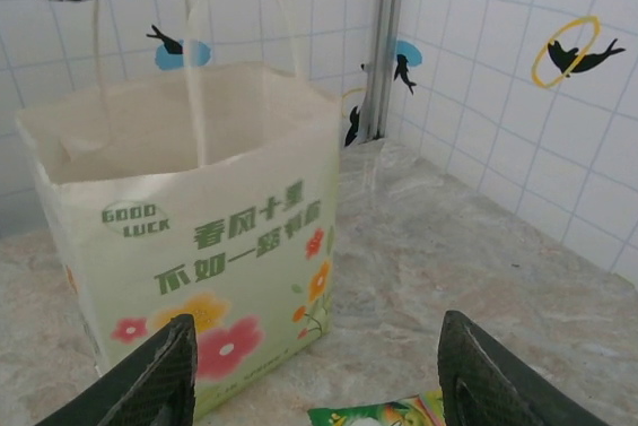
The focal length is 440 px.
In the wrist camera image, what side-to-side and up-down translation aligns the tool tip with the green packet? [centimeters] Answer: right by 7.6 centimetres / down by 26.5 centimetres
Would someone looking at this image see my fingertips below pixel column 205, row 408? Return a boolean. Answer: false
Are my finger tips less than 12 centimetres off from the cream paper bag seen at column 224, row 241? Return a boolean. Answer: false
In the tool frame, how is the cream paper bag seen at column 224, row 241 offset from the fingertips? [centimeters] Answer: left by 6.0 centimetres / down by 9.0 centimetres / forward by 16.6 centimetres
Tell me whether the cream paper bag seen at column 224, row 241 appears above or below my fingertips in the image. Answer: above
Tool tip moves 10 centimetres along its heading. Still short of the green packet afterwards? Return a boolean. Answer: true
